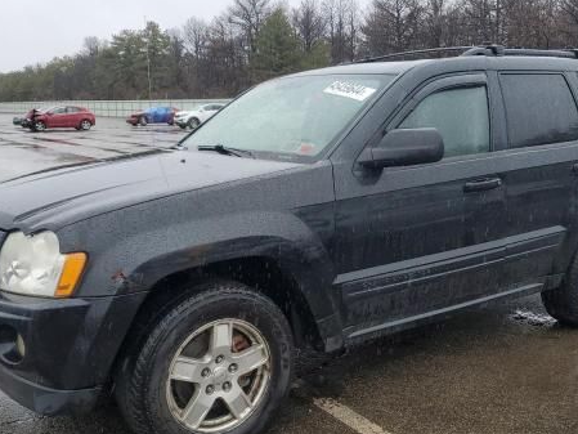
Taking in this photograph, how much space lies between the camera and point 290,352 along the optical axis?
10.9 feet

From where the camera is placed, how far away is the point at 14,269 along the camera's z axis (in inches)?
113

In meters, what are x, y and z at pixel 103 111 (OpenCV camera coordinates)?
(-20.20, -11.47, 76.25)

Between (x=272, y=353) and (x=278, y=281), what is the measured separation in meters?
0.36

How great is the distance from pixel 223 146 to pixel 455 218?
142 centimetres

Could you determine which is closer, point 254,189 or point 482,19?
point 254,189

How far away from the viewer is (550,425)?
3437 millimetres

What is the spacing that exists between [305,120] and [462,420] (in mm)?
1827

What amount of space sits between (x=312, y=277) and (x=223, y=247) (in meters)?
0.51

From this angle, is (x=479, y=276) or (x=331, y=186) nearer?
(x=331, y=186)

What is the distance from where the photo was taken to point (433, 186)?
12.3 feet

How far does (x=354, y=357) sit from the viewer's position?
4.42 metres

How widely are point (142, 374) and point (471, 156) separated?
2244mm

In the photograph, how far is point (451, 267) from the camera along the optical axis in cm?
384

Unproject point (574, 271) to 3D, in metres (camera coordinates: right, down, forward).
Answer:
(1.94, 0.37, 4.63)

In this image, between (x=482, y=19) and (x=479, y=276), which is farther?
(x=482, y=19)

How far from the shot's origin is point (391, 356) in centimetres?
444

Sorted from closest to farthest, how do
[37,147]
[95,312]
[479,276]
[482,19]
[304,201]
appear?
1. [95,312]
2. [304,201]
3. [479,276]
4. [37,147]
5. [482,19]

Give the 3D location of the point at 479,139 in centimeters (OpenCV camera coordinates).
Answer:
(112, -45, 407)

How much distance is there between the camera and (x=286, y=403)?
12.2 feet

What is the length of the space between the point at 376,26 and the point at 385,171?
243 ft

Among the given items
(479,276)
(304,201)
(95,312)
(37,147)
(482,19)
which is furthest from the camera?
(482,19)

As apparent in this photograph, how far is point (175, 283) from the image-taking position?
310 cm
